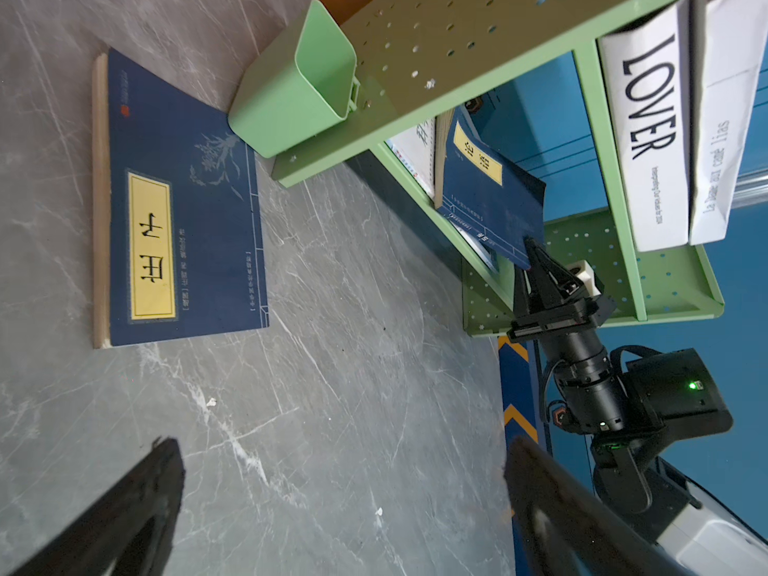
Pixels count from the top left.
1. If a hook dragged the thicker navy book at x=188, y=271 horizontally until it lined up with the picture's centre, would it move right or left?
right
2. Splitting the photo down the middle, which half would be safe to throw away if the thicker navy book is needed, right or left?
right
